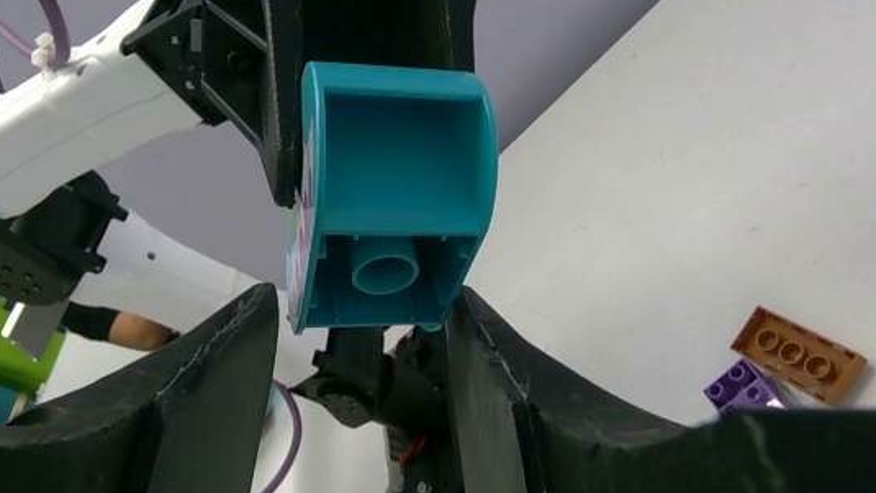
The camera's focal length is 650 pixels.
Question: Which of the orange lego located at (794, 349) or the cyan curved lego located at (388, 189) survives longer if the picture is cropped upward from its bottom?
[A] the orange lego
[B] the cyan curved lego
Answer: B

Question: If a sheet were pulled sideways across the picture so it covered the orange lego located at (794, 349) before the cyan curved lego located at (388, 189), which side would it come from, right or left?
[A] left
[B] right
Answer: B

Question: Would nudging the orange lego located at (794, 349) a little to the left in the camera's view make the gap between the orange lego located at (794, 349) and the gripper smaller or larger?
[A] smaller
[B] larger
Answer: A

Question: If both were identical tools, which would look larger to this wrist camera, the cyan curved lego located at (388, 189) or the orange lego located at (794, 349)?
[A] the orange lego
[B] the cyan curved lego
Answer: B

